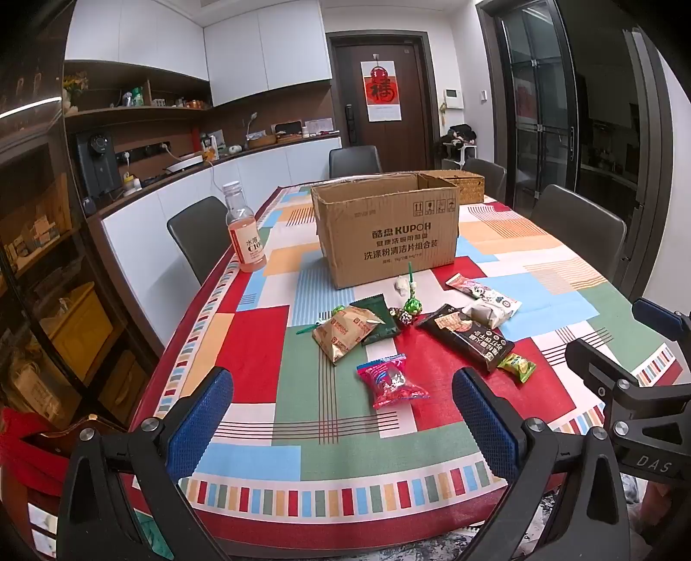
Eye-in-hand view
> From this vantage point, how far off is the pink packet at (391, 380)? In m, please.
0.25 metres.
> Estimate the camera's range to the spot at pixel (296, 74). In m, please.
1.56 metres.
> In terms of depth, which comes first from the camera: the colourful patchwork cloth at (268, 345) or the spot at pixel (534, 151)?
The colourful patchwork cloth at (268, 345).
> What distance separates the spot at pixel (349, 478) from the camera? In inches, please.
8 inches.
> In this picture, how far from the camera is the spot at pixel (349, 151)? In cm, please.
180 centimetres.
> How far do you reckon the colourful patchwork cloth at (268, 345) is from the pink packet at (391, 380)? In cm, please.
19 centimetres.
